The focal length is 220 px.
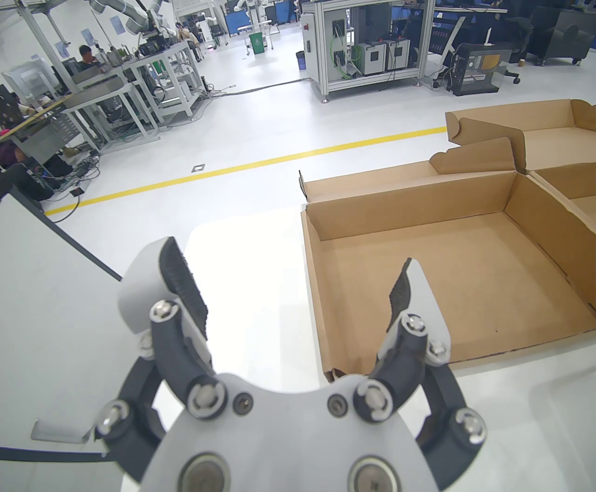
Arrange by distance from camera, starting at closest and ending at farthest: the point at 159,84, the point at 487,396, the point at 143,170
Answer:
the point at 487,396 → the point at 143,170 → the point at 159,84

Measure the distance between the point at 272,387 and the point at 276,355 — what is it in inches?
1.34

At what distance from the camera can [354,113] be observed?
2301 mm

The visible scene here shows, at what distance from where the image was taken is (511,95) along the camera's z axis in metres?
2.06

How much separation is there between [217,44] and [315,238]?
775.7 cm

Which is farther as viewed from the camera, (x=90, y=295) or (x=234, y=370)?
(x=90, y=295)

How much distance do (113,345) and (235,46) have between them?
7503mm

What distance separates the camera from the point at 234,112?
2981 mm

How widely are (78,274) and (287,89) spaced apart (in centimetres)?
366.0

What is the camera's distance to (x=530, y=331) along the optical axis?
0.22 metres

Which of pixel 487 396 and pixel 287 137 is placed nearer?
pixel 487 396

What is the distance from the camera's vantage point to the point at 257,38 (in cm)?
500.7

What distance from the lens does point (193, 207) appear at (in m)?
1.74

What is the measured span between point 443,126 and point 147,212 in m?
2.62

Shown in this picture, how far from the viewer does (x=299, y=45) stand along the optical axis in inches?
180.44

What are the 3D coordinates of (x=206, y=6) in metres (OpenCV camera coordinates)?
(-1.973, -5.695, 4.790)

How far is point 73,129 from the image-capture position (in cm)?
285.8

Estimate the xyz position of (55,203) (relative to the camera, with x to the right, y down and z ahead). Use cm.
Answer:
(-258.1, -49.2, 227.4)

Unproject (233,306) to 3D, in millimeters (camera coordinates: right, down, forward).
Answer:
(-81, 81, 314)

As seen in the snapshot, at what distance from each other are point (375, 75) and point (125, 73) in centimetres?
327.8

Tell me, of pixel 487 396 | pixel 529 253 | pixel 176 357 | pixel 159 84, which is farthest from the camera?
pixel 159 84

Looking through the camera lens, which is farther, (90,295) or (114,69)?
(114,69)

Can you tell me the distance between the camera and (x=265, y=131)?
2.41 m
